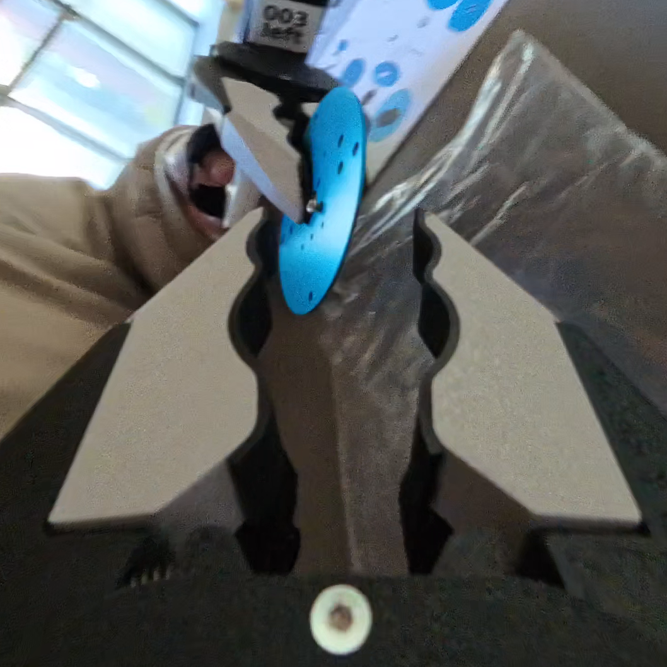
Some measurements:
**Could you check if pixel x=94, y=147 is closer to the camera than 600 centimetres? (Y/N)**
Y

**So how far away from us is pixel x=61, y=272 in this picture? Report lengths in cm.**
It's roughly 37.3 centimetres from the lens.

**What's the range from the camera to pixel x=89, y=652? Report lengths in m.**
Around 0.053 metres.

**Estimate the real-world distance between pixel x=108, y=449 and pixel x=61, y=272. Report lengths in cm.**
It comes to 34.8 centimetres.

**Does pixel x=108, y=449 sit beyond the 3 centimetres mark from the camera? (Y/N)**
Y

